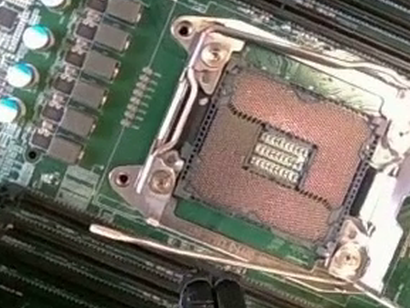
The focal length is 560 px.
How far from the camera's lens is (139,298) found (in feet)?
0.640

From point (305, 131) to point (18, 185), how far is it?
10.1cm

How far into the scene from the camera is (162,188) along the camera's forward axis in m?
0.189

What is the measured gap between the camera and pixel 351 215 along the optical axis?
0.198 metres

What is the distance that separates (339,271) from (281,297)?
22mm

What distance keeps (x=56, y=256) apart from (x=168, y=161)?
0.051 metres

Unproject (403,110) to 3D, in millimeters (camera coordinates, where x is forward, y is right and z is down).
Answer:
(197, 69, -15)

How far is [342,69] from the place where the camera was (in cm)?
19.6

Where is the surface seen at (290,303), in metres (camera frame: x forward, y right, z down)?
(0.195, 0.029, 0.051)

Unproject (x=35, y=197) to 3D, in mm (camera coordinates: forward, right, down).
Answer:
(186, -58, 15)

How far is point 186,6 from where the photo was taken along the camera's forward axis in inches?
7.54

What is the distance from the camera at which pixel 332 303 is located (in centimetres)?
20.2

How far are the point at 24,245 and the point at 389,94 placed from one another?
138 mm

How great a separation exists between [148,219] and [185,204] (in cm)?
1.4

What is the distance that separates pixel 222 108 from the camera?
0.192 m

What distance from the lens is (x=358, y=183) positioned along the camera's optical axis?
0.197m

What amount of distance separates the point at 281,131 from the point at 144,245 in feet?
0.202

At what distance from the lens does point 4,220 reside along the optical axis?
0.605ft
